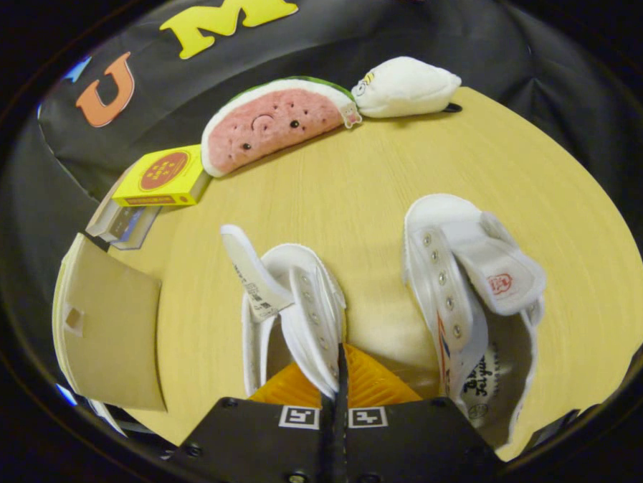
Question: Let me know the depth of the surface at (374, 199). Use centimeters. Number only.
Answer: 25.8

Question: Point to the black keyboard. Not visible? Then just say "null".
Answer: null

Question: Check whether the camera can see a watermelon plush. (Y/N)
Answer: Y

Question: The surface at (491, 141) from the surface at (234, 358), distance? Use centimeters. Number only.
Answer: 46.7

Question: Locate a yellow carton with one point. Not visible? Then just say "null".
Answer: (163, 176)

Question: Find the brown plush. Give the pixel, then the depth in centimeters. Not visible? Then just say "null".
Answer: null

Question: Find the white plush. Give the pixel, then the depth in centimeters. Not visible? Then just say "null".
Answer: (406, 87), 26.3 cm

